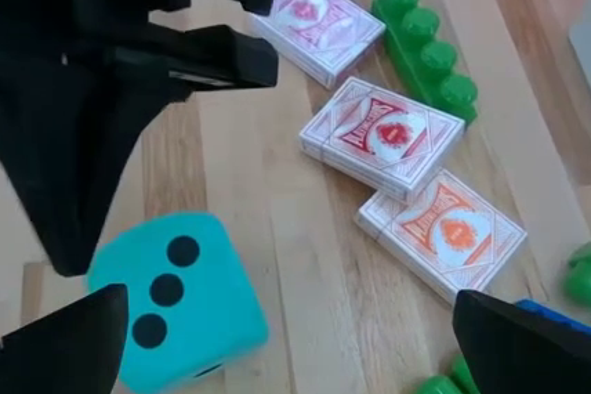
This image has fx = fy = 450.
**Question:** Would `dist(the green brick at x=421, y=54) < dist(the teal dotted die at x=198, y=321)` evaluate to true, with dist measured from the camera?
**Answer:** No.

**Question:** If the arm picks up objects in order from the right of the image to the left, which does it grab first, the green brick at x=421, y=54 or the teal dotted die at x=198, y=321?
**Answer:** The green brick.

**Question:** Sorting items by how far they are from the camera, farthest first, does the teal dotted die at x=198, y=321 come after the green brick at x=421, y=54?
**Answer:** Yes.

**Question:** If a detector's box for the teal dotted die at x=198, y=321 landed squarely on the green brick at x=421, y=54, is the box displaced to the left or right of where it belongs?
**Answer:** Right.

